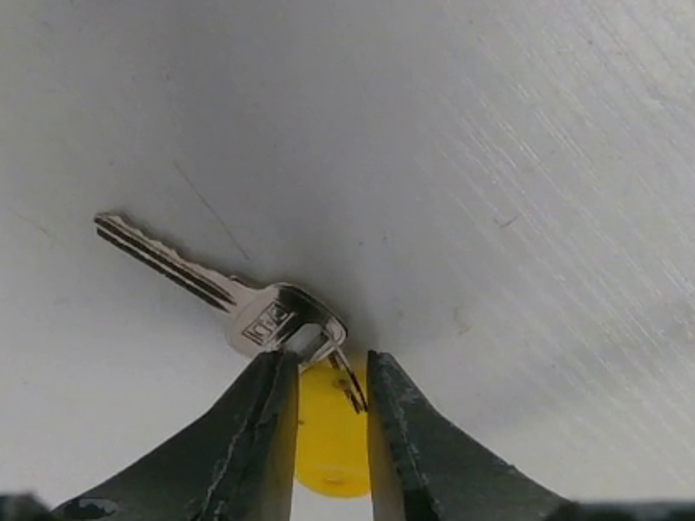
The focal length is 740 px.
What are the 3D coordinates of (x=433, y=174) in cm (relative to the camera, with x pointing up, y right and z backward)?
(1.4, 1.4, -12.2)

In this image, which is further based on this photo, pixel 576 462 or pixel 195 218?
pixel 576 462

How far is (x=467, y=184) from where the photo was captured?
122 millimetres

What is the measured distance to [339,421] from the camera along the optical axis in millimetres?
158

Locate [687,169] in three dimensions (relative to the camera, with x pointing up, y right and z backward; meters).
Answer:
(0.014, 0.052, -0.115)

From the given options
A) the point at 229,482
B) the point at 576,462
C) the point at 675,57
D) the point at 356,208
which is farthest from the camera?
the point at 576,462

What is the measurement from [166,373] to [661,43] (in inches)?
4.70

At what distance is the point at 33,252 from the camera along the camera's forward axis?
0.485ft

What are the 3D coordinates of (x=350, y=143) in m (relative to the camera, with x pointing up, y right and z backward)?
(0.019, 0.000, -0.121)

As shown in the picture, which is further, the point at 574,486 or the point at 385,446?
the point at 574,486

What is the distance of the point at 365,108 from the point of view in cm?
11.6

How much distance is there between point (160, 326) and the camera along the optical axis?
15.6 cm

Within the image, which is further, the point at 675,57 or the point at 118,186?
the point at 118,186

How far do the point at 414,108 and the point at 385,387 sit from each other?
0.143 ft

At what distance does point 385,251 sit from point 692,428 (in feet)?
0.25

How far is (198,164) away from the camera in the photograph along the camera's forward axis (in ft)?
0.42

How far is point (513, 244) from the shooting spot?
129 millimetres

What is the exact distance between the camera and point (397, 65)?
111 millimetres

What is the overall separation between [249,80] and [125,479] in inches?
2.50

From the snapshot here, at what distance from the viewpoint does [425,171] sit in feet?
0.40

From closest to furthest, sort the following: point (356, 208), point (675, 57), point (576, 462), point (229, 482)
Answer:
1. point (229, 482)
2. point (675, 57)
3. point (356, 208)
4. point (576, 462)

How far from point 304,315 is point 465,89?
0.182ft
